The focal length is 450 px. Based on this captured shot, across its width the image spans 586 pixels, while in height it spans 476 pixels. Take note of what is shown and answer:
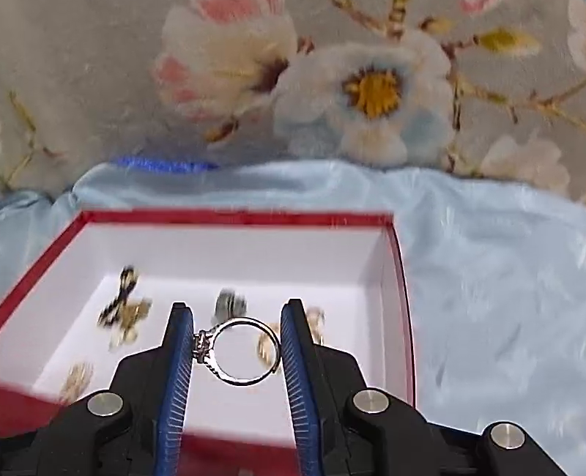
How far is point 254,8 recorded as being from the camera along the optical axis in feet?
1.42

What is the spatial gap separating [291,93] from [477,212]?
26.1 cm

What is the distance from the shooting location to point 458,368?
373 mm

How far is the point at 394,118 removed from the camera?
51.2 centimetres

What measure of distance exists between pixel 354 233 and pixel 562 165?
313 mm

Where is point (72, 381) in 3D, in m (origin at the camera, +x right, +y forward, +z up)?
(-0.197, 0.366, -0.135)

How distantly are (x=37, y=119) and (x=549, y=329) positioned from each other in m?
0.68

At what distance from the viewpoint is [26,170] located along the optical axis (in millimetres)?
616

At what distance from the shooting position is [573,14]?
0.38 meters

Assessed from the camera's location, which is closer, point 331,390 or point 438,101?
point 331,390

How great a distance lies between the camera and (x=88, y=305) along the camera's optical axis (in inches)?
17.97

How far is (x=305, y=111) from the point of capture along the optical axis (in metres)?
0.53

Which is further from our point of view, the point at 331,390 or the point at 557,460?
the point at 557,460

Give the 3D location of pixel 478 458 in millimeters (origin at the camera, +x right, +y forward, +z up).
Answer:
(34, 71, -40)

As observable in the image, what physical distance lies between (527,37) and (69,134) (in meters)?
0.59

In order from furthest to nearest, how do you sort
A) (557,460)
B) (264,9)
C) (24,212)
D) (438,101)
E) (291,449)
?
1. (24,212)
2. (438,101)
3. (264,9)
4. (557,460)
5. (291,449)

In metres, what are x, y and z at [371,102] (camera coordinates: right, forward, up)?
(0.092, 0.498, 0.153)

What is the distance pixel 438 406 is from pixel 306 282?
0.19 meters

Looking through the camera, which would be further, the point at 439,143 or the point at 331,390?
the point at 439,143

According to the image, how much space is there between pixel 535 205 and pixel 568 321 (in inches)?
6.86

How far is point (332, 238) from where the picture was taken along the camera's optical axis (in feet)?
1.45

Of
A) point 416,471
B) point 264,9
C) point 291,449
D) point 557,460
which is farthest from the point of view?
point 264,9

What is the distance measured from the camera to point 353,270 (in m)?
0.46
